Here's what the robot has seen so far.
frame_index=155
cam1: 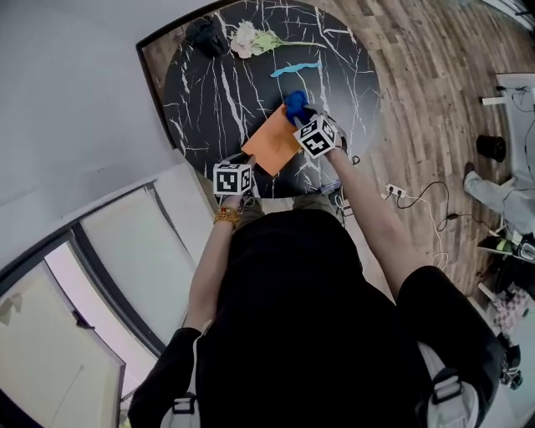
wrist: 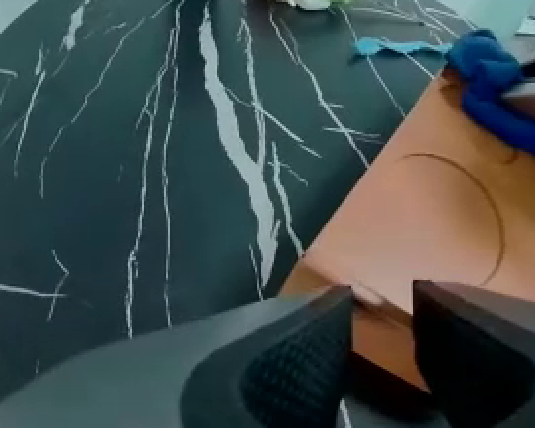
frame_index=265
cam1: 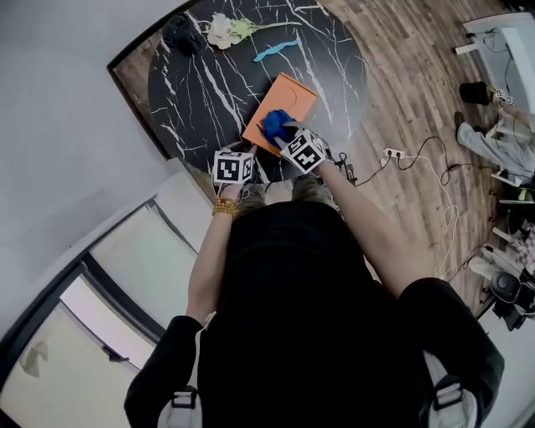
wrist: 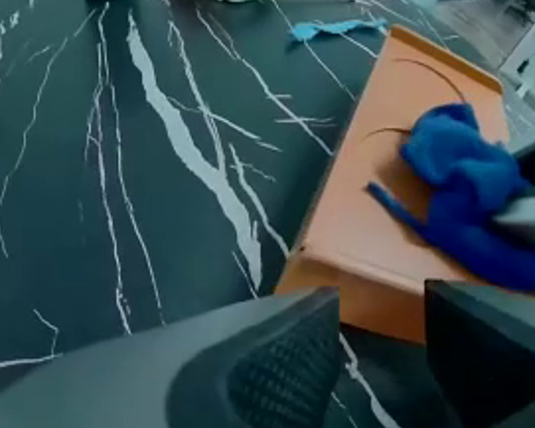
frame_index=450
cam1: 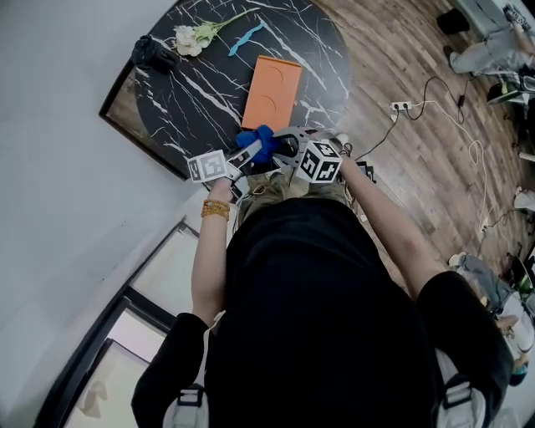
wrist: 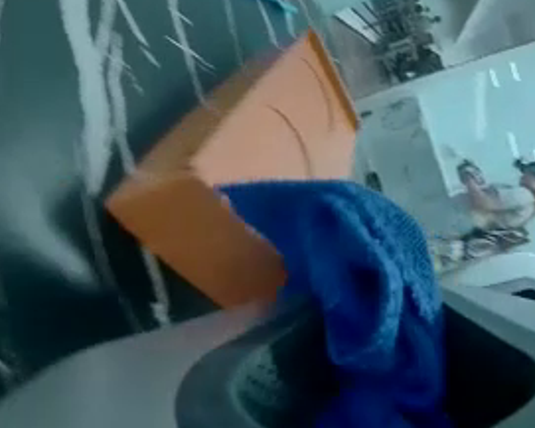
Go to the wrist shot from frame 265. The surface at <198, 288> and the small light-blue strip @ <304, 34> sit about 0.29 m from each other.
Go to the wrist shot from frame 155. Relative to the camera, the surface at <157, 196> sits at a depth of 0.21 m.
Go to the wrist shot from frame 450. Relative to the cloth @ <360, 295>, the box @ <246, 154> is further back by 0.10 m.
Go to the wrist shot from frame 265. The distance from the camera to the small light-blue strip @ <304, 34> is 0.31 m.
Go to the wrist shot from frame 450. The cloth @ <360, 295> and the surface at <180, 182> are 0.09 m apart.
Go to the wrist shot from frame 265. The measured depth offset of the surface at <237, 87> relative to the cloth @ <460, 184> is 0.15 m.
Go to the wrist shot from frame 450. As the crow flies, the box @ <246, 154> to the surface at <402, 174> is 2.27 m.
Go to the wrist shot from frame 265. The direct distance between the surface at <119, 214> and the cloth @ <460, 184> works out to 0.20 m.
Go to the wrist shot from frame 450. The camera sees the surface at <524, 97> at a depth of 1.86 m.
